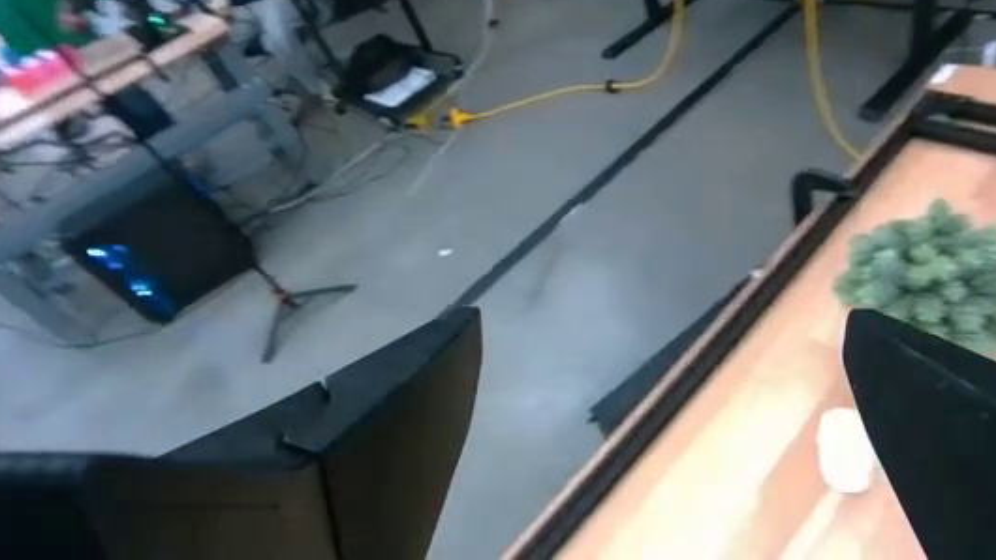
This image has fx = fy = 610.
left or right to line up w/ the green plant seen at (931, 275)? right
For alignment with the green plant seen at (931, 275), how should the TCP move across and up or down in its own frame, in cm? 25.7 to the right; 14.2 down
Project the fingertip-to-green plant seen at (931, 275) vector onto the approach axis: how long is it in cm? 33.6
